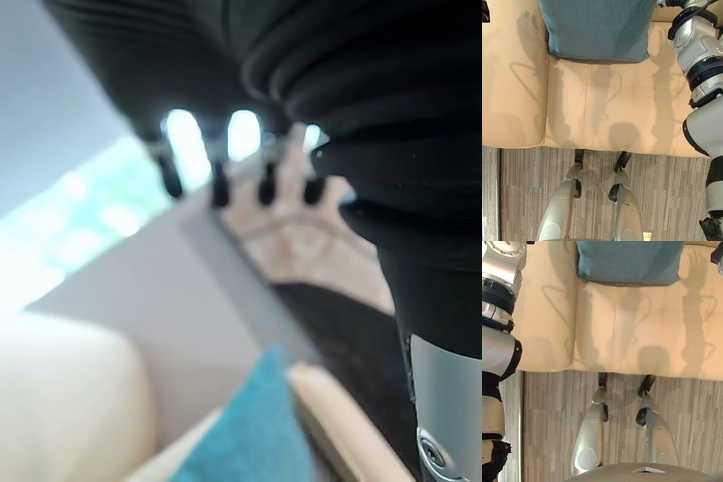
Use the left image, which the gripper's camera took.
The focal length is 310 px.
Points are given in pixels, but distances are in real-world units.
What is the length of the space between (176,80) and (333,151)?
0.179ft

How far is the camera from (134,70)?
9.5cm

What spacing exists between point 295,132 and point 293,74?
0.295ft

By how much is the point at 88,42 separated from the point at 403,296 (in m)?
0.11

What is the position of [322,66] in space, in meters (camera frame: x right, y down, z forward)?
(0.016, -0.034, 0.064)

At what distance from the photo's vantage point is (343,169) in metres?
0.07

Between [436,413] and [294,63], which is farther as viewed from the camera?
[436,413]

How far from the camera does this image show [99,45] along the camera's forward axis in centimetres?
8.9

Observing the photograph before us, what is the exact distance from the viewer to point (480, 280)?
2.92 inches

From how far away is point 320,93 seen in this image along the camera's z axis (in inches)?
2.63

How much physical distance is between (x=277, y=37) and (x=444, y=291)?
7.2cm

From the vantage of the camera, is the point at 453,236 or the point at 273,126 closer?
the point at 453,236

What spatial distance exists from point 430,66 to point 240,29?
3.8 cm

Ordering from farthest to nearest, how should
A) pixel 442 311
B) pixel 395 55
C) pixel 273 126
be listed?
pixel 273 126, pixel 442 311, pixel 395 55

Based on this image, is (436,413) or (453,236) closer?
(453,236)

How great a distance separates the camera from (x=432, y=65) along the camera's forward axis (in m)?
0.05

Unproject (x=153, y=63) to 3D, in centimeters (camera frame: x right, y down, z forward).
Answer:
(-2.4, -4.9, 9.2)

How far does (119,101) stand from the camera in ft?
0.34

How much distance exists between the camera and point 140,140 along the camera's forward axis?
11.6 centimetres

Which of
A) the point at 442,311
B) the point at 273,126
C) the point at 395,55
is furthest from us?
the point at 273,126

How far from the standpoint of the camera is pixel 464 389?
0.09 metres

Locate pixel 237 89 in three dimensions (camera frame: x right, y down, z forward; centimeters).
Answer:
(-0.1, -4.9, 10.5)

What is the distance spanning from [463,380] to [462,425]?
2.1cm
